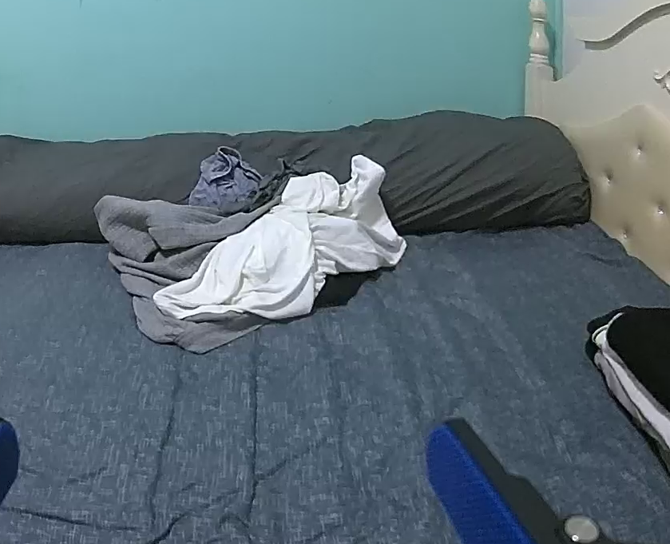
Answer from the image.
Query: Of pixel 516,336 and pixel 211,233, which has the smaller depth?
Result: pixel 516,336
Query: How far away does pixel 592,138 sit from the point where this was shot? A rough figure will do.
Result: 41 inches
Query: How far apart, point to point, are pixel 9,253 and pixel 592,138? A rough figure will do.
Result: 55 inches
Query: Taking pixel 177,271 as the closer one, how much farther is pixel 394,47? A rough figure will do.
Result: 16 inches
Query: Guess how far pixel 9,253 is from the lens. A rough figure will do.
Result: 36 inches
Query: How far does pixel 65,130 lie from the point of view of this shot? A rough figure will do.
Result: 47 inches
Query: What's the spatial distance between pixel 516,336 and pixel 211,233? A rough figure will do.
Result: 22 inches
